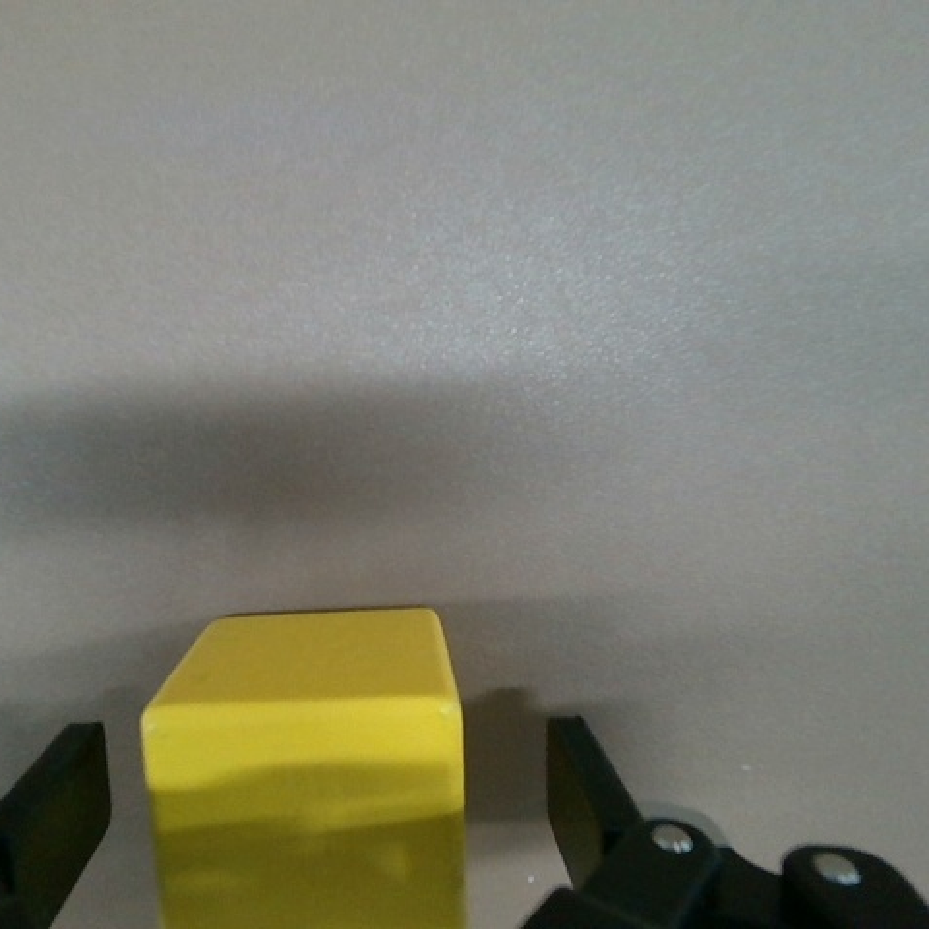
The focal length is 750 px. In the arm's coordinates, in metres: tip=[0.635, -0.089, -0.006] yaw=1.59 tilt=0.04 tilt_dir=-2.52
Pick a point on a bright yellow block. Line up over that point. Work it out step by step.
Bright yellow block: at (302, 736)
Going straight down, the gripper lands at: (328, 740)
Gap right in the image ≈ -0.001 m
Gap up in the image ≈ 0.020 m
Image right, in the arm's axes = (cos(yaw), sin(yaw)) = (cos(1.59), sin(1.59)) = (-0.019, 1.000)
Image up, in the arm's axes = (-sin(yaw), cos(yaw)) = (-1.000, -0.019)
Move = gap right × image right + gap up × image up = -0.001 × (-0.019, 1.000) + 0.020 × (-1.000, -0.019) = (-0.020, -0.001) m
New position = tip + move = (0.635, -0.089) + (-0.020, -0.001) = (0.615, -0.090) m
Distance to move = √((-0.020)² + (-0.001)²) = 0.02002 m
Lined up to begin with (within 0.02 m)? 0.02002 ≥ 0.02, so no
